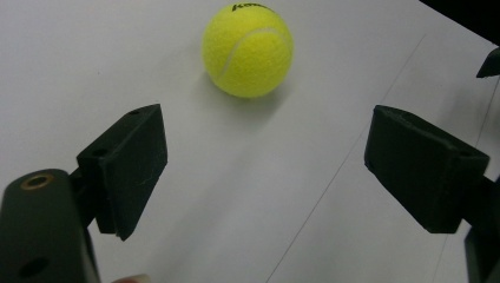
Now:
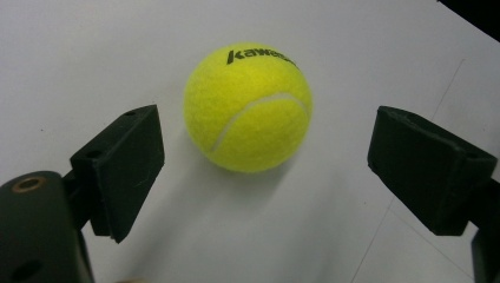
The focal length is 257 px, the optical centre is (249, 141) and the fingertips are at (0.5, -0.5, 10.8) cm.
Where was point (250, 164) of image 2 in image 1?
[249, 81]
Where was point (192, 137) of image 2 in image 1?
[208, 66]
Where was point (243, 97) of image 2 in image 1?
[243, 29]
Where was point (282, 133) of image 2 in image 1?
[270, 56]
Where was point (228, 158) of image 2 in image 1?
[233, 77]
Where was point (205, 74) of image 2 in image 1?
[218, 19]
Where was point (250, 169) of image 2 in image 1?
[249, 88]
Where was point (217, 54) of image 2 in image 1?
[225, 8]
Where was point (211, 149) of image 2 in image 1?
[222, 71]
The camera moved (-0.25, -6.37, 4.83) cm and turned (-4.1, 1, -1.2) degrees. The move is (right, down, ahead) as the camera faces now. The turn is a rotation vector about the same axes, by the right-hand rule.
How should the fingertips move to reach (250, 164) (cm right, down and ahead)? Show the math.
Same point in image 1: (249, 81)
Lens distortion: small
Corrected for the turn = (249, 81) rotated by (4.1, -1, 1.2) degrees = (246, 61)
Shift in y = 61 - 164 = -103 px
Pixels from centre = 61 - 141 = -80 px
Depth = (focal length × move down - pixels from centre × move ahead) / shift = (257 × (-6.37) - (-80) × 4.83) / (-103) = (-1637.09 - (-386.4)) / (-103) = -1250.69 / (-103) = 12.1 cm
Right of the camera = (x - centre x) × depth / focal length = (250 - 249) × 12.1 / 257 = 0.0 cm
Down from the camera = (y - centre y) × depth / focal length = (164 - 141) × 12.1 / 257 = 1.1 cm
Offset = (right, down, depth) - fingertips = (0.0, 1.1, 12.1) - (0.5, -0.5, 10.8) = (-0.5, 1.6, 1.3) cm
Is that point where the fingertips would close? no
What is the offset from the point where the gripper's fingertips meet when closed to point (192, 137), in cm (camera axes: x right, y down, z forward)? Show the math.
Same point in image 1: (208, 66)
Lens distortion: small
Corrected for the turn = (208, 66) rotated by (4.1, -1, 1.2) degrees = (204, 44)
Shift in y = 44 - 137 = -93 px
Pixels from centre = 44 - 141 = -97 px
Depth = (focal length × move down - pixels from centre × move ahead) / shift = (257 × (-6.37) - (-97) × 4.83) / (-93) = (-1637.09 - (-468.51)) / (-93) = -1168.58 / (-93) = 12.6 cm
Right of the camera = (x - centre x) × depth / focal length = (192 - 249) × 12.6 / 257 = -2.8 cm
Down from the camera = (y - centre y) × depth / focal length = (137 - 141) × 12.6 / 257 = -0.2 cm
Offset = (right, down, depth) - fingertips = (-2.8, -0.2, 12.6) - (0.5, -0.5, 10.8) = (-3.3, 0.3, 1.8) cm
Is that point where the fingertips would close? no
